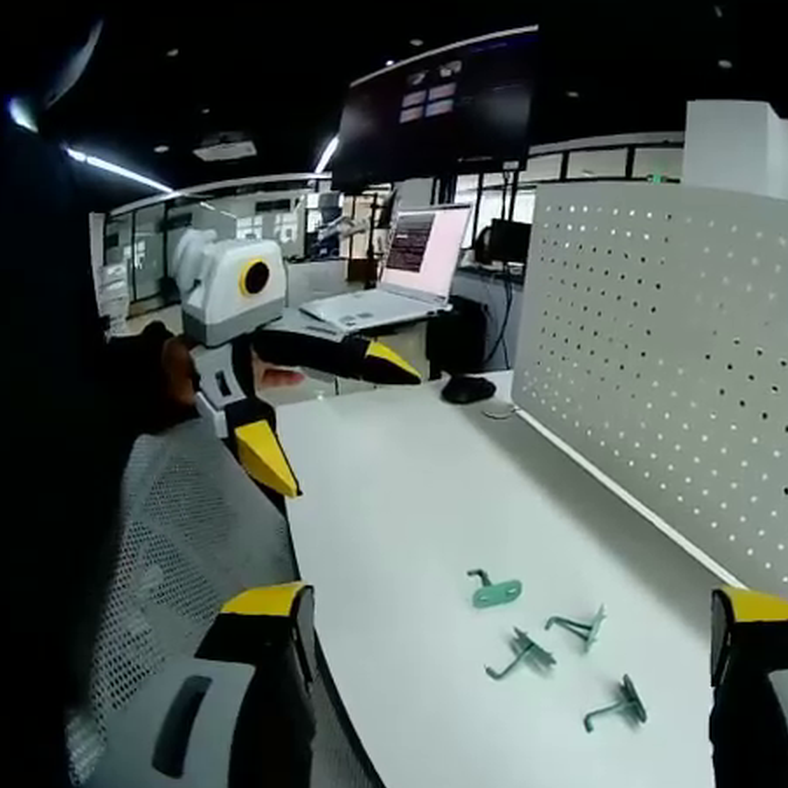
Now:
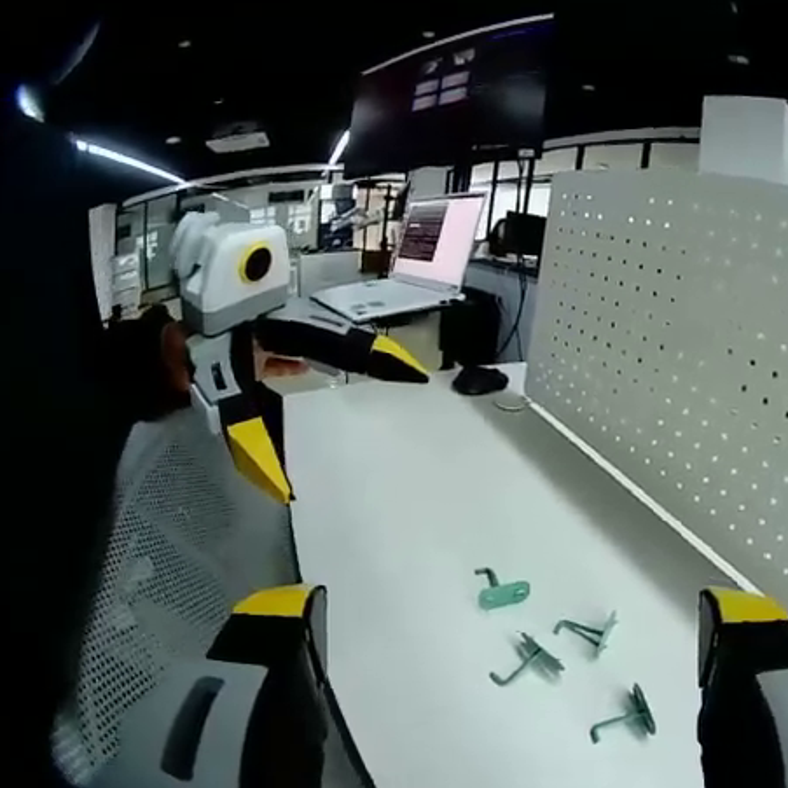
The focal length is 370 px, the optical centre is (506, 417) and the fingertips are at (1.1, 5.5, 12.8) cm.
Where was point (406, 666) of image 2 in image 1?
[404, 663]
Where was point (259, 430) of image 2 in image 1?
[265, 432]
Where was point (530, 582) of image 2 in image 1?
[522, 581]
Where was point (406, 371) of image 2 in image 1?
[402, 375]
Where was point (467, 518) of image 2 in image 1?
[459, 522]
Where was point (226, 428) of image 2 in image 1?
[233, 431]
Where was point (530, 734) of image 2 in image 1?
[525, 725]
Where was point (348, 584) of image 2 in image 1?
[346, 586]
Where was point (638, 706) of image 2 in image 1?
[628, 696]
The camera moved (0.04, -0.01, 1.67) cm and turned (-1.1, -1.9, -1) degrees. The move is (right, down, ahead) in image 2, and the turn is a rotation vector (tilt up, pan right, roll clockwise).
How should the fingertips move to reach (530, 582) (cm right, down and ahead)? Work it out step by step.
Same point in image 1: (522, 581)
Lens distortion: small
With the camera's turn undone = (522, 581) rotated by (1.1, 1.9, 1) degrees = (531, 573)
Parallax in y = 573 - 582 = -9 px, too small to triangulate
Estimated depth ≈ 30.4 cm
Right of the camera ≈ 2.1 cm
Down from the camera ≈ 14.5 cm
Offset = (right, down, depth) - fingertips = (2.1, 14.5, 30.4) - (1.1, 5.5, 12.8) = (1.0, 9.0, 17.6) cm
Would the fingertips close on that exact spot? no
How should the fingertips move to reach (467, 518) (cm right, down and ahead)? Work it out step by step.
Same point in image 1: (459, 522)
Lens distortion: small
With the camera's turn undone = (459, 522) rotated by (1.1, 1.9, 1) degrees = (470, 513)
Parallax in y = 513 - 518 = -5 px, too small to triangulate
Estimated depth ≈ 36.8 cm
Right of the camera ≈ -4.0 cm
Down from the camera ≈ 10.3 cm
Offset = (right, down, depth) - fingertips = (-4.0, 10.3, 36.8) - (1.1, 5.5, 12.8) = (-5.1, 4.8, 24.0) cm
Would the fingertips close on that exact spot? no
